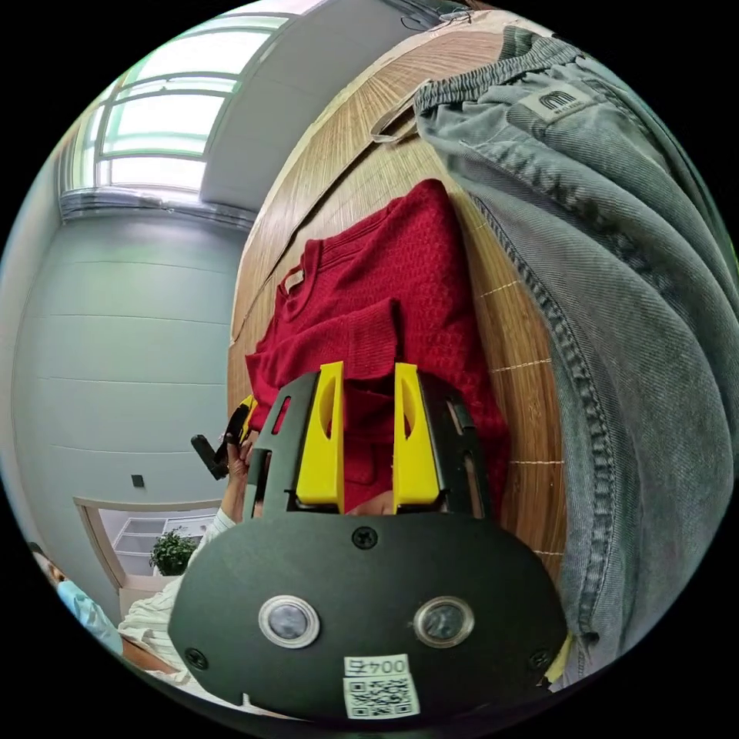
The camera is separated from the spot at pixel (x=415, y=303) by 16 cm.
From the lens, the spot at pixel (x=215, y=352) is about 164 cm away.
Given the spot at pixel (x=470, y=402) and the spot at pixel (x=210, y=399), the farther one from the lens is the spot at pixel (x=210, y=399).
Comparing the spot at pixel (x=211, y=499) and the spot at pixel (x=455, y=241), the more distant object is the spot at pixel (x=211, y=499).
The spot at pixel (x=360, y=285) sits 23 cm from the camera.
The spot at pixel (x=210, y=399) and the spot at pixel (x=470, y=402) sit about 205 cm from each other.
